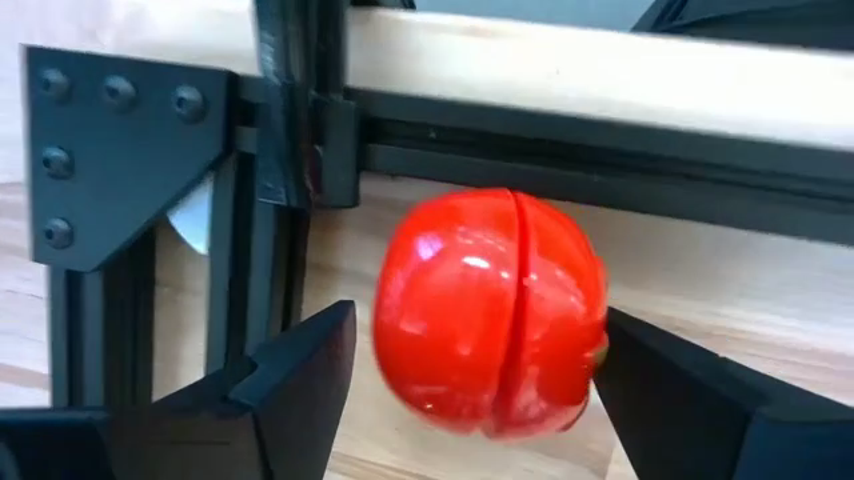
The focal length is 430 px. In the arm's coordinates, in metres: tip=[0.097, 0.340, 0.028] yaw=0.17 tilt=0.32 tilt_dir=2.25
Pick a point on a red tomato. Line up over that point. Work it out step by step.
Red tomato: pixel (487, 314)
Going straight down, the gripper lands at: (470, 319)
Offset right in the picture ~ 0.005 m
Offset up in the picture ~ 0.008 m
Picture right, in the arm's axes = (cos(yaw), sin(yaw)) = (cos(0.17), sin(0.17)) = (0.986, 0.169)
Picture up, in the arm's axes = (-sin(yaw), cos(yaw)) = (-0.169, 0.986)
Move = offset right * picture right + offset up * picture up = 0.005 * (0.986, 0.169) + 0.008 * (-0.169, 0.986) = (0.004, 0.009) m
Target = tip + move = (0.097, 0.340) + (0.004, 0.009) = (0.101, 0.349) m
Length of the move = sqrt(0.004**2 + 0.009**2) = 0.010 m
Lined up before the move (within 0.02 m)? 0.010 < 0.02, so yes
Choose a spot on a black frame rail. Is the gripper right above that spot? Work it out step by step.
Black frame rail: pixel (561, 148)
Going straight down, the gripper lands at: (470, 319)
Offset right in the picture ~ 0.021 m
Offset up in the picture ~ 0.042 m
Picture right, in the arm's axes = (cos(yaw), sin(yaw)) = (cos(0.17), sin(0.17)) = (0.986, 0.169)
Picture up, in the arm's axes = (-sin(yaw), cos(yaw)) = (-0.169, 0.986)
Move = offset right * picture right + offset up * picture up = 0.021 * (0.986, 0.169) + 0.042 * (-0.169, 0.986) = (0.014, 0.045) m
Target = tip + move = (0.097, 0.340) + (0.014, 0.045) = (0.111, 0.385) m
Length of the move = sqrt(0.014**2 + 0.045**2) = 0.047 m
Lined up (within 0.02 m)? 0.047 >= 0.02, so no
